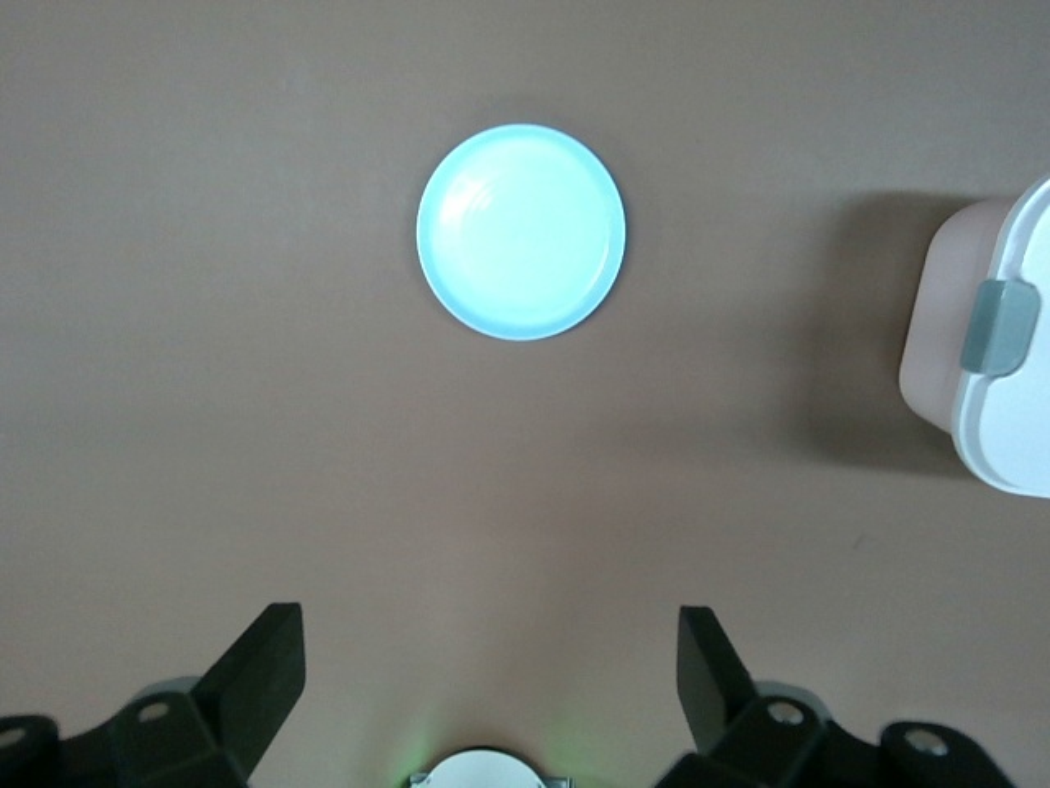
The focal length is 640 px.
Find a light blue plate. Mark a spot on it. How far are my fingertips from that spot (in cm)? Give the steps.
Where the fingertips would meet: pixel (490, 641), depth ~ 16.4 cm
Light blue plate: pixel (519, 225), depth ~ 57.5 cm
Forward = object depth - fingertip depth = 57.5 - 16.4 = 41.1 cm
Right of the fingertips ~ 0.0 cm
Down from the fingertips ~ -22.1 cm
Distance = sqrt(forward**2 + right**2 + down**2) = sqrt(41.1**2 + 0.0**2 + (-22.1)**2) = 46.7 cm
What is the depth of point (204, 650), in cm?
70.2
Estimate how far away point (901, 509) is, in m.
0.63
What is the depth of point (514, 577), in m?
0.67
